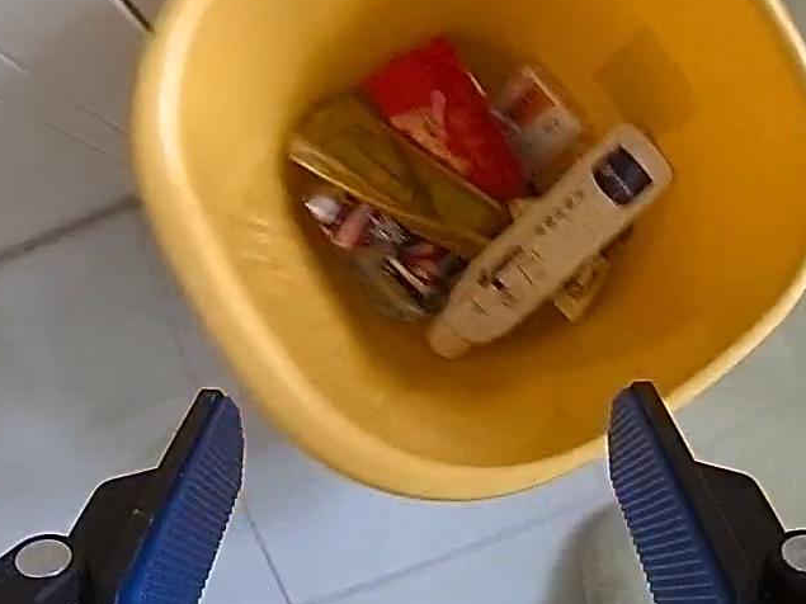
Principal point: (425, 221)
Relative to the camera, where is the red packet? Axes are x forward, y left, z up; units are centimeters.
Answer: (42.8, -1.1, 4.6)
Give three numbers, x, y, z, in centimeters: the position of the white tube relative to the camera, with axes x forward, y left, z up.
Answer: (40.6, -6.7, -1.9)
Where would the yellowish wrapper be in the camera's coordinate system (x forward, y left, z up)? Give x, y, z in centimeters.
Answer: (41.7, 1.7, 1.4)
